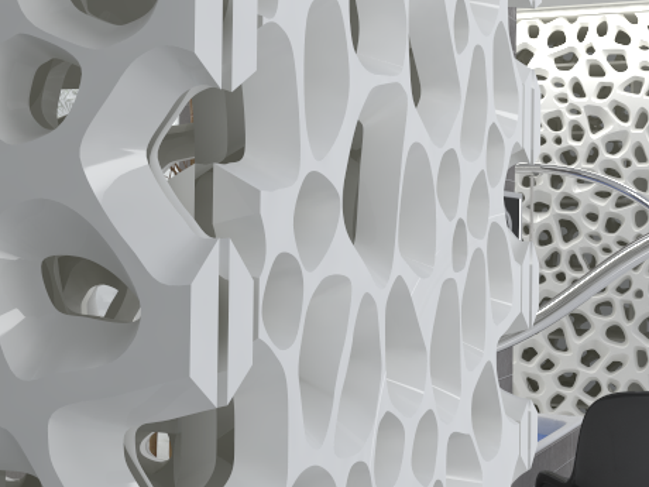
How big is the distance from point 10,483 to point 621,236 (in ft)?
21.8

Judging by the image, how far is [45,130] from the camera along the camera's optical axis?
1.16 metres

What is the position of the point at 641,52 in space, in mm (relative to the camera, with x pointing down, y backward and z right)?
(-1290, -8566, 2136)

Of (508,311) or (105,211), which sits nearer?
(105,211)

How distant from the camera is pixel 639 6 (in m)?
8.51

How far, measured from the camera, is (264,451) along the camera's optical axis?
4.04 feet

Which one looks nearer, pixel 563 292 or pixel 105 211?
pixel 105 211

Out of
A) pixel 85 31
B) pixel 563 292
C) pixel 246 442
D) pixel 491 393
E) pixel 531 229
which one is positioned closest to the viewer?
pixel 85 31

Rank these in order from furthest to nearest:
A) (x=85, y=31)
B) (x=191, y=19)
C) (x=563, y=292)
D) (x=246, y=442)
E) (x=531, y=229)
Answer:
1. (x=531, y=229)
2. (x=563, y=292)
3. (x=246, y=442)
4. (x=85, y=31)
5. (x=191, y=19)

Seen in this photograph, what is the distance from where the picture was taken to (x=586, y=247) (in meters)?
8.71

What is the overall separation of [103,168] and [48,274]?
19 cm

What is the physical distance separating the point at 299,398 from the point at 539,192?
7.75 metres

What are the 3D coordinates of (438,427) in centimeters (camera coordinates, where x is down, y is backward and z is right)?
(24, -168, 15)

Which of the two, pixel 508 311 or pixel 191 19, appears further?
pixel 508 311

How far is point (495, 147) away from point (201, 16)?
100 centimetres

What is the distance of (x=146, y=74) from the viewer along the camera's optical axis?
42.6 inches

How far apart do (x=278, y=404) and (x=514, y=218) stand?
12.9 ft

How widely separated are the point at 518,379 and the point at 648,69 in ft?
7.93

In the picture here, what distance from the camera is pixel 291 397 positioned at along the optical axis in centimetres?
124

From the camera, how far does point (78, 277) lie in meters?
2.46

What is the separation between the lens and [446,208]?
1748 millimetres

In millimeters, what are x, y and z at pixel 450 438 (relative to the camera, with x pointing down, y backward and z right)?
(279, -1815, 180)

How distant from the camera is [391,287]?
1.50 m
